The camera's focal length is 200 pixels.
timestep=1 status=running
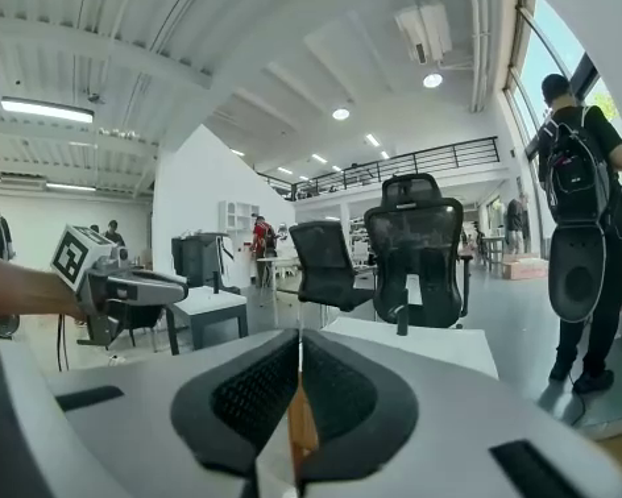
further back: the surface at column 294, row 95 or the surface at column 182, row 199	the surface at column 294, row 95
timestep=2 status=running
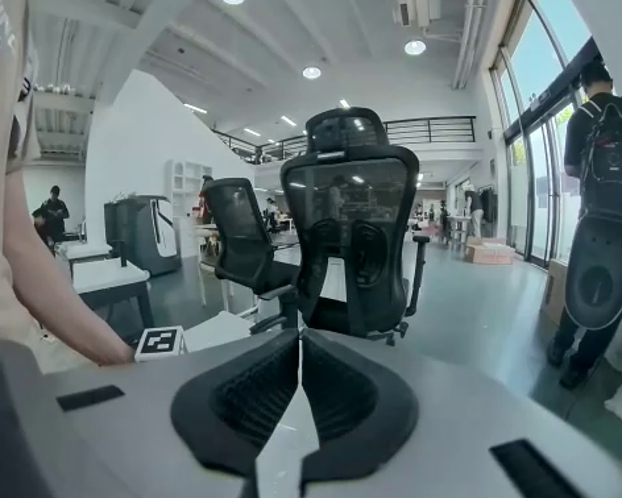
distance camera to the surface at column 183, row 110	3.2 m
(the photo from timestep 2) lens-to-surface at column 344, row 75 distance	4.9 m
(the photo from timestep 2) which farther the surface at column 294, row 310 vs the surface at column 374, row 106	the surface at column 374, row 106
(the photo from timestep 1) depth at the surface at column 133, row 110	1.6 m
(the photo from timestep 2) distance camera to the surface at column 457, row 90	3.8 m
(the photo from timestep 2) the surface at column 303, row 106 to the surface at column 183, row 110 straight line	3.8 m
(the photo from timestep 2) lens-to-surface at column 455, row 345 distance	1.2 m
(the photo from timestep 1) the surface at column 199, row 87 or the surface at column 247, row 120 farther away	the surface at column 247, row 120
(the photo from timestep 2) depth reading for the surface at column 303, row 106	5.5 m
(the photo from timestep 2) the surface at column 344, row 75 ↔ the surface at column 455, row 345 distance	7.2 m
